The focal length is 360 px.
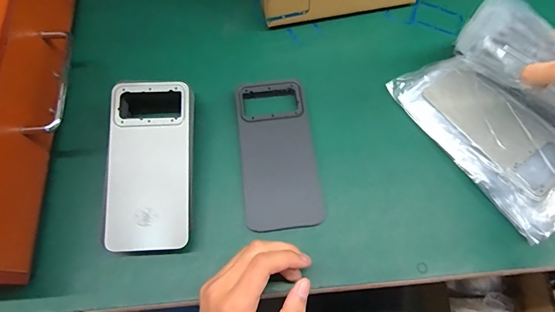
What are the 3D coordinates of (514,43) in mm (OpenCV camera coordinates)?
(224, -106, 338)

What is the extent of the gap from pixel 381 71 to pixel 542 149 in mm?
181

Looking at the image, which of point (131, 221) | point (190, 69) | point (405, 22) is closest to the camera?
point (131, 221)

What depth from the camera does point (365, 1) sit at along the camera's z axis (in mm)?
428

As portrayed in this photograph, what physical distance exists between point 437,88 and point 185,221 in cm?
30.3

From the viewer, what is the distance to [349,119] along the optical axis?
0.388 metres

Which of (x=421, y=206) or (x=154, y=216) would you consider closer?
(x=154, y=216)

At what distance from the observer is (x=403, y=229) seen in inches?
14.03

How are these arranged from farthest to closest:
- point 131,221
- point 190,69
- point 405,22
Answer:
point 405,22, point 190,69, point 131,221

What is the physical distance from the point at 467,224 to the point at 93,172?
38.7cm

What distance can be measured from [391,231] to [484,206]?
0.343ft

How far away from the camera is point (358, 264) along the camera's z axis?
0.336 metres

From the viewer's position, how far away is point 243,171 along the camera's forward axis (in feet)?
1.196

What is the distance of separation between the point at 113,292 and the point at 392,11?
446 millimetres

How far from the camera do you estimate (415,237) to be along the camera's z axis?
35.3 centimetres

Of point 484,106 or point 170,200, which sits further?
point 484,106

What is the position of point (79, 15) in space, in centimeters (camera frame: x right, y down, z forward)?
(-23.6, -16.8, 42.5)

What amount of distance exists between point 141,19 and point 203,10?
7.6cm

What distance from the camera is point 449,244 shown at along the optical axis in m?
0.352

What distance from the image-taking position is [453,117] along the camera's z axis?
0.383 m

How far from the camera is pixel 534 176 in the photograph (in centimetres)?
35.3

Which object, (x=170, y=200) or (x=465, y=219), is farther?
(x=465, y=219)

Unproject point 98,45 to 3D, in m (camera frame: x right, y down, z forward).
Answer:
(-0.212, -0.131, 0.421)
